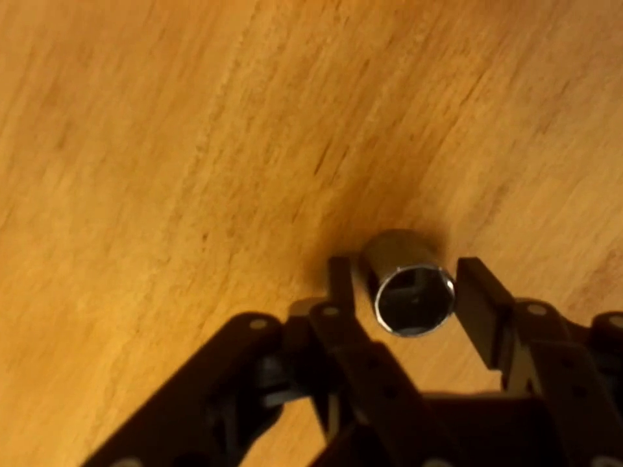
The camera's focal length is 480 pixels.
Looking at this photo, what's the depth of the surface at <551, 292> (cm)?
17.9 centimetres.
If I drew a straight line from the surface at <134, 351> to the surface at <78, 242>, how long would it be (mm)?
45 millimetres.
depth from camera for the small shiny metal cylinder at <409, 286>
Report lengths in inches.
6.2 inches.
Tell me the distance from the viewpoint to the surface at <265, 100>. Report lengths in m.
0.145 metres.
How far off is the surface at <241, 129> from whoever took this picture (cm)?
14.7 centimetres.
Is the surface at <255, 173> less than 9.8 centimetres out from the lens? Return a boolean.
False
